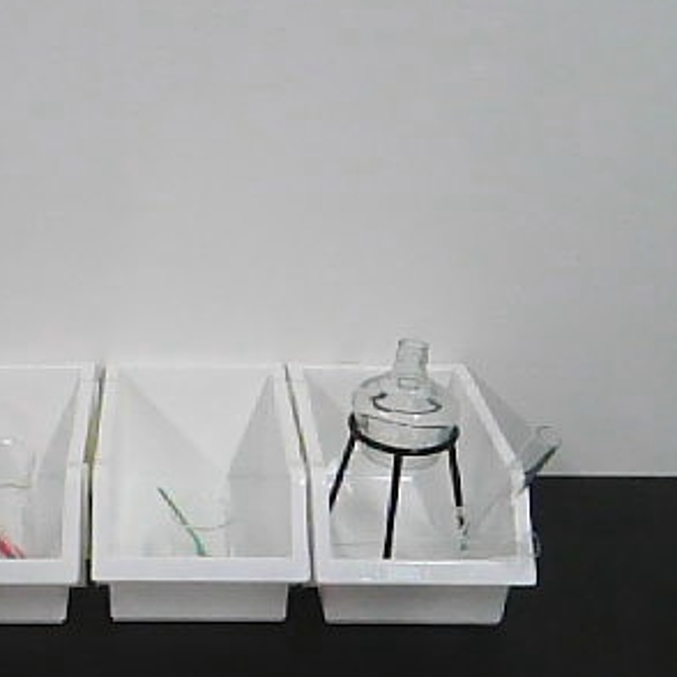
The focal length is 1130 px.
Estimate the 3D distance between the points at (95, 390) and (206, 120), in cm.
23.8
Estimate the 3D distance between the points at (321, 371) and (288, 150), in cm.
19.2
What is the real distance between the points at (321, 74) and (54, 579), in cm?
43.4
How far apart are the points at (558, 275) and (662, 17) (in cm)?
21.3
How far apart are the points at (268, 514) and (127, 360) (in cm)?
17.9
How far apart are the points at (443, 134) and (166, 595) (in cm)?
42.2
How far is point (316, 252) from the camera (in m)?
0.94
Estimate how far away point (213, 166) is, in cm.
91.1
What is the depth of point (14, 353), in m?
0.97
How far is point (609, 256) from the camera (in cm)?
95.1
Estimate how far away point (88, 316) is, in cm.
96.5
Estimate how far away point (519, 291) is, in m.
0.95
